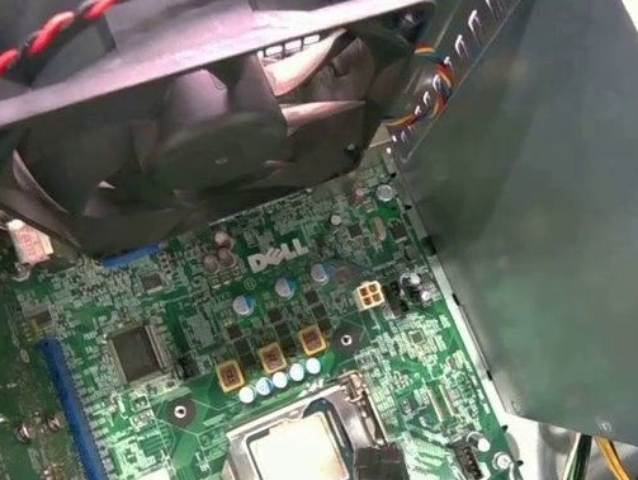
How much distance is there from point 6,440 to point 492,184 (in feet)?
0.566

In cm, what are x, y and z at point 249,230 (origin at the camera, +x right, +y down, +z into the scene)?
(-3.1, -0.4, 22.7)

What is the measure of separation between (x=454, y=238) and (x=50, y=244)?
16.1cm

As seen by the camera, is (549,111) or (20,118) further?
(549,111)

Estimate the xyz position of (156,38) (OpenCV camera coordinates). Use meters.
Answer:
(-0.027, -0.033, 0.086)

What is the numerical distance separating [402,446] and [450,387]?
0.110ft

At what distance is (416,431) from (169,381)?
10.8 cm

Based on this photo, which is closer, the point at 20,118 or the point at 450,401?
the point at 20,118

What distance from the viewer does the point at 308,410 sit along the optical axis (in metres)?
0.207

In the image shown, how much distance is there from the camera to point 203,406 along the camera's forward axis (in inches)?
8.19

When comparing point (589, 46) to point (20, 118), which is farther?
point (589, 46)

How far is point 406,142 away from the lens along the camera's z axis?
0.228 meters

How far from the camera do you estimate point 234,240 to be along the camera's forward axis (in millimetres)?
226

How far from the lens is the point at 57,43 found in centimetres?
8.4

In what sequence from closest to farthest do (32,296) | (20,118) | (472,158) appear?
(20,118)
(472,158)
(32,296)

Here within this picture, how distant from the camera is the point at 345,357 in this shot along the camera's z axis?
218 mm

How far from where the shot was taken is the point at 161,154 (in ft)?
0.391

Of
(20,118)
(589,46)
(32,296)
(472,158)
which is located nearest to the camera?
(20,118)

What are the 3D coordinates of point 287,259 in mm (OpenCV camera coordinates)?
(-14, 9, 226)

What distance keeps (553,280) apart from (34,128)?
14.6 cm

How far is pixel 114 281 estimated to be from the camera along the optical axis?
21.6cm

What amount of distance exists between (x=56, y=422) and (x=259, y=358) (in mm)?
77

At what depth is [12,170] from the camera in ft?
0.344
